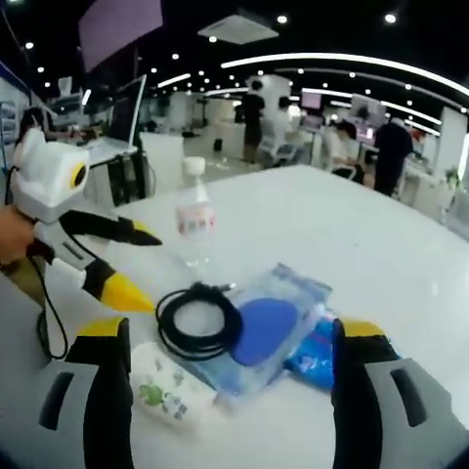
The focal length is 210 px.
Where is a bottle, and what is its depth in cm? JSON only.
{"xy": [195, 209], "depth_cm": 28.7}
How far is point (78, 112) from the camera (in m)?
3.03
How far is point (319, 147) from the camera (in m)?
3.13
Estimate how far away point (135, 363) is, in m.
0.14
